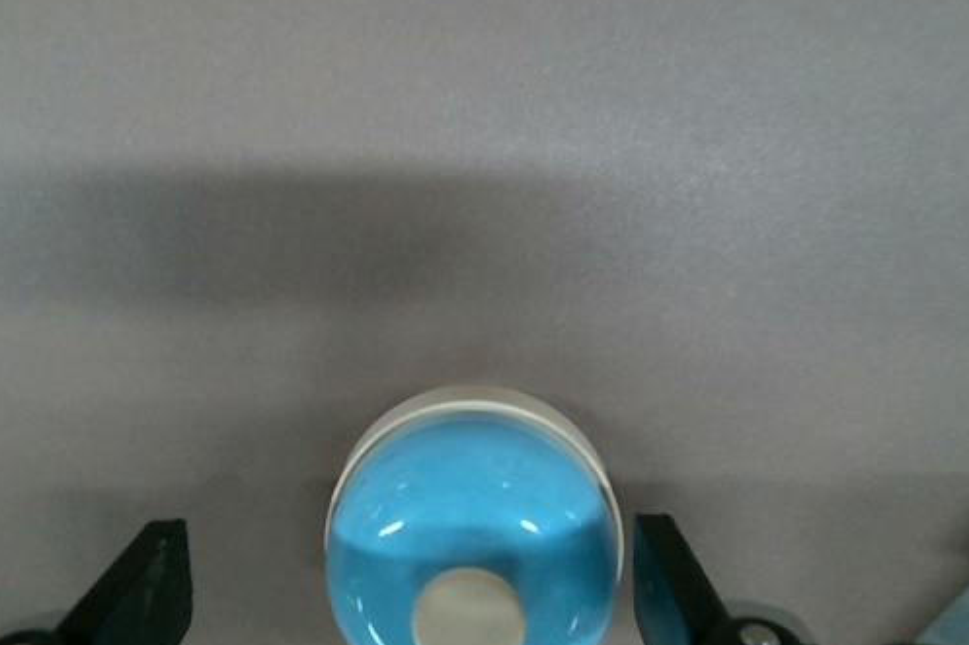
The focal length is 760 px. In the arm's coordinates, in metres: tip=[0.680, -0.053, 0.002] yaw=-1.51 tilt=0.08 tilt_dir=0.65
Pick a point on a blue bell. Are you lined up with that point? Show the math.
Blue bell: pixel (476, 573)
Spot straight below the gripper: (411, 530)
Gap right in the image ≈ 0.015 m
Gap up in the image ≈ 0.006 m (measured parallel to the ground, though from here the point appears below the landing spot)
Image right, in the arm's axes = (cos(yaw), sin(yaw)) = (cos(-1.51), sin(-1.51)) = (0.061, -0.998)
Image up, in the arm's axes = (-sin(yaw), cos(yaw)) = (0.998, 0.061)
Move = gap right × image right + gap up × image up = 0.015 × (0.061, -0.998) + 0.006 × (0.998, 0.061) = (0.007, -0.015) m
Target = tip + move = (0.680, -0.053) + (0.007, -0.015) = (0.687, -0.068) m
Distance to move = √(0.007² + (-0.015)²) = 0.017 m
Lined up (within 0.02 m)? 0.017 < 0.02, so yes
